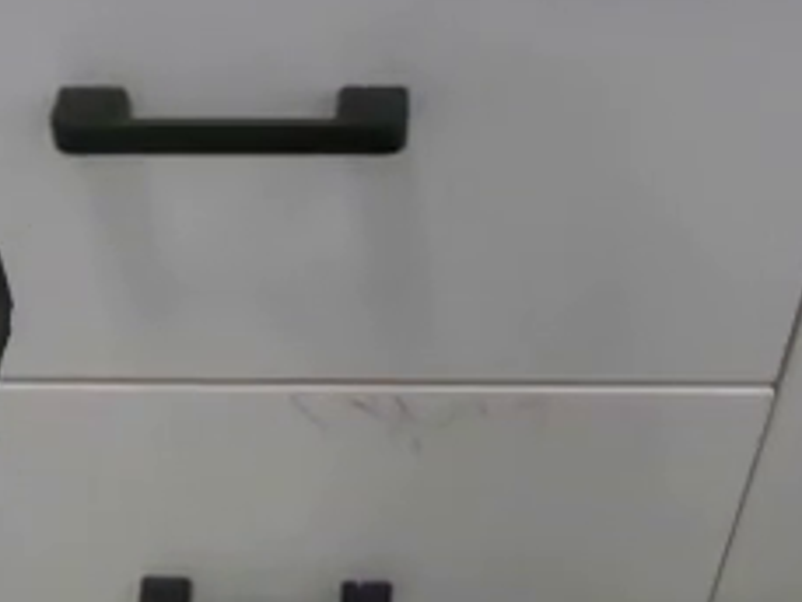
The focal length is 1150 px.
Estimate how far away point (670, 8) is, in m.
0.313
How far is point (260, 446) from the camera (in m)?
0.417
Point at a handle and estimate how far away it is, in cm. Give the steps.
Pixel: (99, 127)
Edges: (50, 120), (408, 120)
Apparent size = 408 - 50 = 358 px
True size ≈ 9.9 cm
Distance from the camera = focal length · true size / apparent size = 1150 · 9.9 / 358 = 31.8 cm
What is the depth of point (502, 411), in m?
0.406
